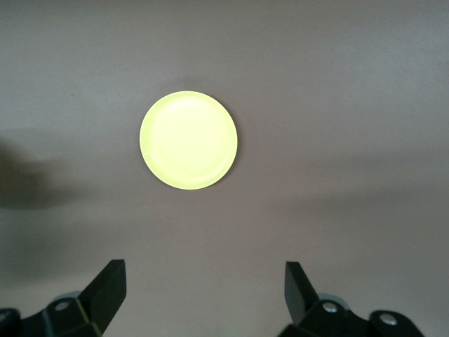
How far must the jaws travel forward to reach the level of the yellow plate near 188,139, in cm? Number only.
37.3

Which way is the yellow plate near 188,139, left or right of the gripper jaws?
left

